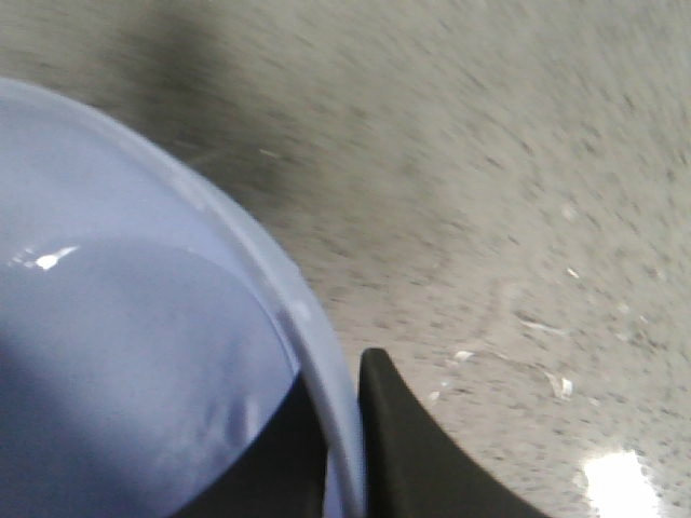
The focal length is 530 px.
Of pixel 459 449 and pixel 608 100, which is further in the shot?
pixel 608 100

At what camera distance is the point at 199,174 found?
0.207 meters

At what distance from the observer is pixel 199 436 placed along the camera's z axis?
0.496ft

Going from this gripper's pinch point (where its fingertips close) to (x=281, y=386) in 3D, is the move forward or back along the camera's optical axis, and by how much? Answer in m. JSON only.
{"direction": "forward", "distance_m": 0.034}

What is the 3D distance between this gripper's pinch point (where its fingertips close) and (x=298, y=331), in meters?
0.030

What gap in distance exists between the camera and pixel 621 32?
0.644 ft

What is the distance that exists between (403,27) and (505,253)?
3.70 inches

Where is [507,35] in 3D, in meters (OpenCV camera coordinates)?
(0.059, -0.080, 0.199)

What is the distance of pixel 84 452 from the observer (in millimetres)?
152

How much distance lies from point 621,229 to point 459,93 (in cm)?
7.7

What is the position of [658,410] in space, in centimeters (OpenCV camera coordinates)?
(11.1, 5.9, 19.2)

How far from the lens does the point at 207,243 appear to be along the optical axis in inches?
5.89

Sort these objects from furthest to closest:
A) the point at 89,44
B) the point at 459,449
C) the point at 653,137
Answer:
the point at 89,44
the point at 653,137
the point at 459,449

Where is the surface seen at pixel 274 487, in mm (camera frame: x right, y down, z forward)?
(-9, 30, 67)

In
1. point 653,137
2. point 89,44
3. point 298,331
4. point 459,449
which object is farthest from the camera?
point 89,44

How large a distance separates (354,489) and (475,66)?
0.163 m

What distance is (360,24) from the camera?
20.4 centimetres

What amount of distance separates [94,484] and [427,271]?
0.414ft

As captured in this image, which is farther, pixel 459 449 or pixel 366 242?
pixel 366 242

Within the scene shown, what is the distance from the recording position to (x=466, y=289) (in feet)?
0.649

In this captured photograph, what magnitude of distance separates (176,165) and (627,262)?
15.8 cm

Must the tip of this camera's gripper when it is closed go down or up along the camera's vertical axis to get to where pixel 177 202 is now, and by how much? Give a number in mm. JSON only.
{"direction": "up", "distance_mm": 44}

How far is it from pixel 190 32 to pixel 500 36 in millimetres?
121

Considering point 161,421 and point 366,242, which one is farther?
point 366,242

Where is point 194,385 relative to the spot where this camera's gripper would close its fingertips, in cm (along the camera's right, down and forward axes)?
(-4.5, 0.8, 3.5)

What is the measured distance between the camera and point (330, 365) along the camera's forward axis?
107 mm

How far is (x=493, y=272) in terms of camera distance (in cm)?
19.7
